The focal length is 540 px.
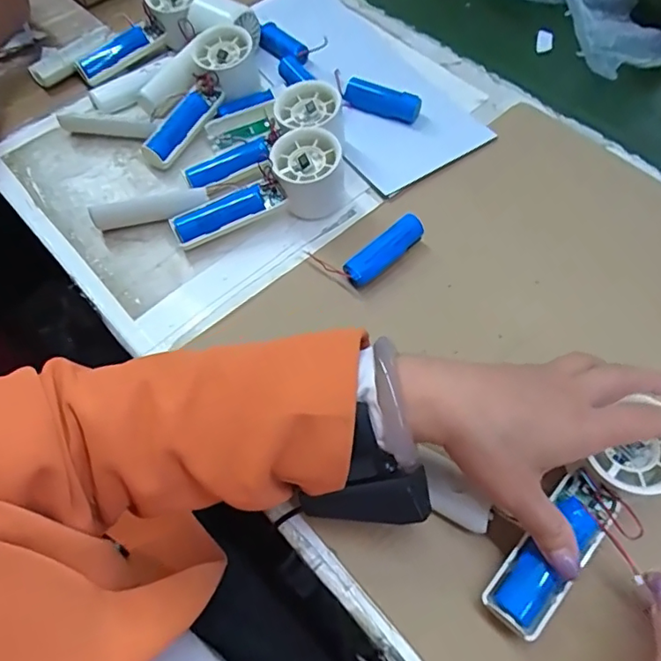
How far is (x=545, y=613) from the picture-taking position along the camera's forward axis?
1.000ft

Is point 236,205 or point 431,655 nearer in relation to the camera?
point 431,655

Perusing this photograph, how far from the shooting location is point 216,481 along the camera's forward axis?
288 millimetres

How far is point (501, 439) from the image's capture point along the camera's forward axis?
275 mm

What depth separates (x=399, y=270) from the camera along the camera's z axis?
439 mm

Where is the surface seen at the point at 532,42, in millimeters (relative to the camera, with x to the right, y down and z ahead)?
(223, -318, 597)

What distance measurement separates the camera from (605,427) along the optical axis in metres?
0.292

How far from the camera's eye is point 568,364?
0.325 meters

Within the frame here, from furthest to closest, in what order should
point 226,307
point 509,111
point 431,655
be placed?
point 509,111
point 226,307
point 431,655

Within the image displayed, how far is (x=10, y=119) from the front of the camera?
0.532 meters

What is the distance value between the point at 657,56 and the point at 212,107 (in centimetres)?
44.2

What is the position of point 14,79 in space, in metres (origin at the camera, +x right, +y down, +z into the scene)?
(-0.332, -0.264, 0.560)

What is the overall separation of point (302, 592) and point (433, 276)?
285 mm

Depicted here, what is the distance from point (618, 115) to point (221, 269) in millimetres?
450

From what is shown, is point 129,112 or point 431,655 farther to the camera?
point 129,112

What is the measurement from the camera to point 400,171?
48.5 cm

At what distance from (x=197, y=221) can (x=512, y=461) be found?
0.992 feet

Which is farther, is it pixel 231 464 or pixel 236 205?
pixel 236 205

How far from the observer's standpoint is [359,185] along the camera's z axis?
48.3 cm

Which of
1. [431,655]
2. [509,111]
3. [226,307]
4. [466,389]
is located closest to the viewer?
[466,389]

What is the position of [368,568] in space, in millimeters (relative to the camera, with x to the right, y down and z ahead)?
(23, 145, 338)

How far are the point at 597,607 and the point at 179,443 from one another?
0.254 metres

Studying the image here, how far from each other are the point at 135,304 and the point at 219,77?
229 mm
